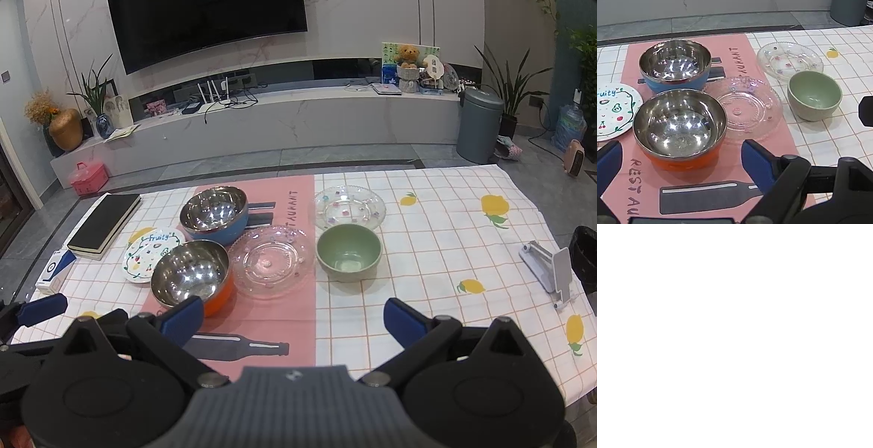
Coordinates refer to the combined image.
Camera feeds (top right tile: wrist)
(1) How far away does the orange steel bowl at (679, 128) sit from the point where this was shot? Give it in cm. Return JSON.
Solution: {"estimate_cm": 38.8}
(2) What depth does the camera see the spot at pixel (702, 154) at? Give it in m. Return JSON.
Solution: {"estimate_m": 0.336}
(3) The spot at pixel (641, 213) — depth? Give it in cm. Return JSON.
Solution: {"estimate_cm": 32.8}
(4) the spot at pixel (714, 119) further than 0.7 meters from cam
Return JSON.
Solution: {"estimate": false}
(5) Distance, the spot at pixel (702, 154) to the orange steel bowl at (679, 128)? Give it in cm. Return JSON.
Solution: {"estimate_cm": 7.2}
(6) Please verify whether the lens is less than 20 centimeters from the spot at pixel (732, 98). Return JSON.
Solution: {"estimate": false}
